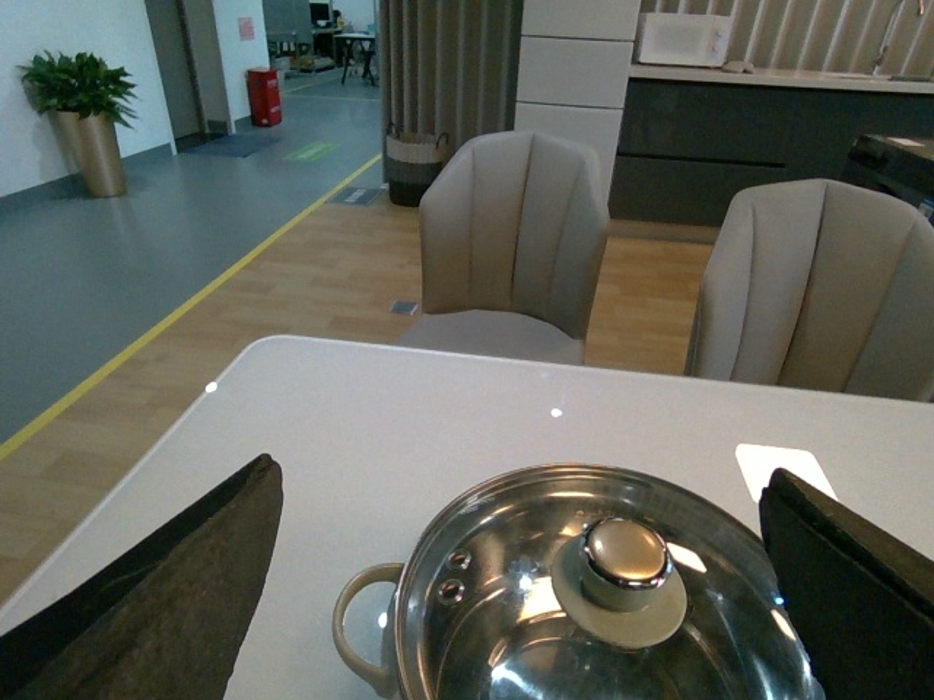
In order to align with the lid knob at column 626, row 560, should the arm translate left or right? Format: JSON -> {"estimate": "right"}
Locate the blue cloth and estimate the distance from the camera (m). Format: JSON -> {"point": null, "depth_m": null}
